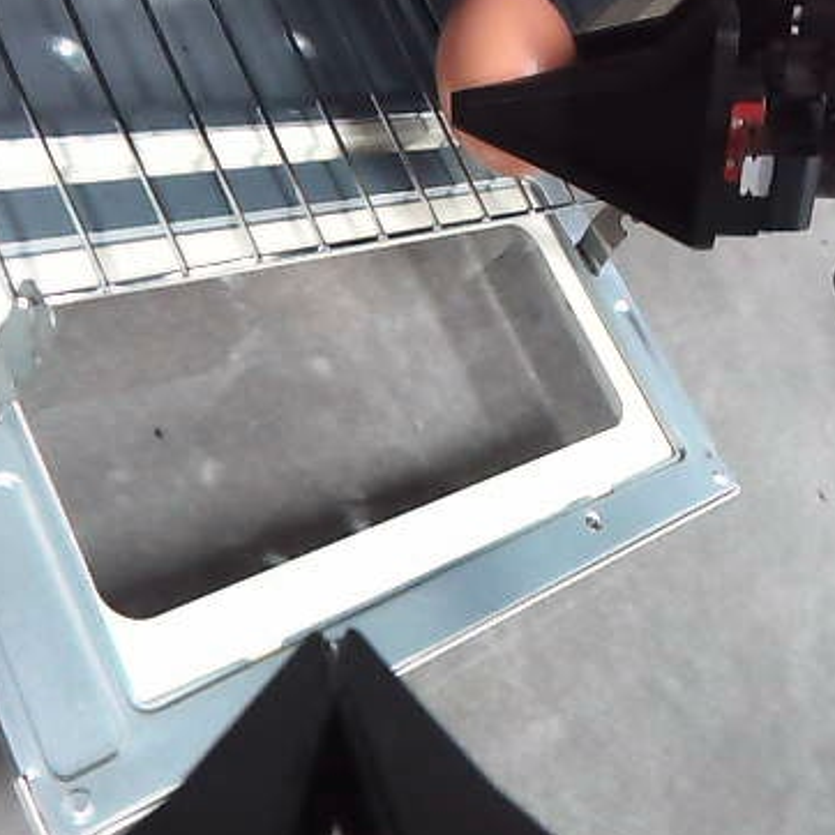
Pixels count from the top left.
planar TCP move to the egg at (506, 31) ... Right 2.0 in and up 2.6 in.
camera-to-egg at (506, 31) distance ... 12.7 in.
